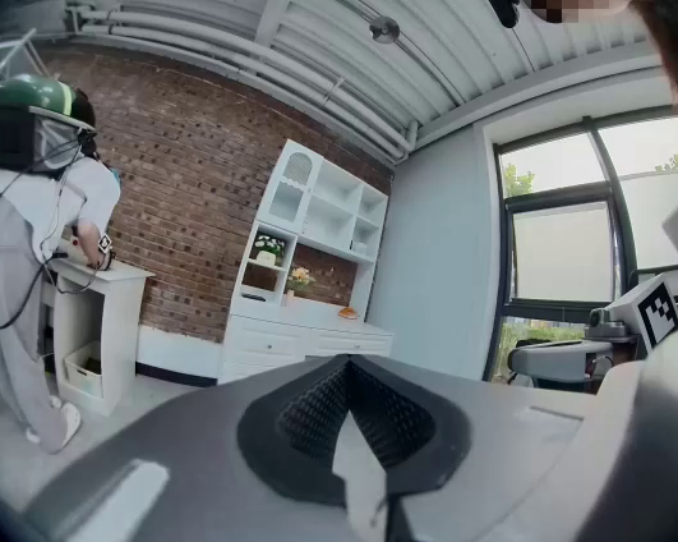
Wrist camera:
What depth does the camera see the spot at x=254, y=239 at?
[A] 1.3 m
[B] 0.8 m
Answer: A
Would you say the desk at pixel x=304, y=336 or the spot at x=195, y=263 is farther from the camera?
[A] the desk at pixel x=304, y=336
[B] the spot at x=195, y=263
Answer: B
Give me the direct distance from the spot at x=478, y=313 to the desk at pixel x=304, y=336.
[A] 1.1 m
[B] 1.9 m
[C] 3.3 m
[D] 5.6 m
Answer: A
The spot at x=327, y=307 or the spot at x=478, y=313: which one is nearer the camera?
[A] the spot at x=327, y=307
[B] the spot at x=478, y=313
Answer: B
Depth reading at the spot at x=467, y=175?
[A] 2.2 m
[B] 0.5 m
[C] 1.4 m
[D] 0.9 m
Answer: C
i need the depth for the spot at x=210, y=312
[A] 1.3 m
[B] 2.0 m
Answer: A
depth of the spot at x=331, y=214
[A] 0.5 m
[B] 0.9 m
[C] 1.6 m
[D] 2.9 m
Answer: C
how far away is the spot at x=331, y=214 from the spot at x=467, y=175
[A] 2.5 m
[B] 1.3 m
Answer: B
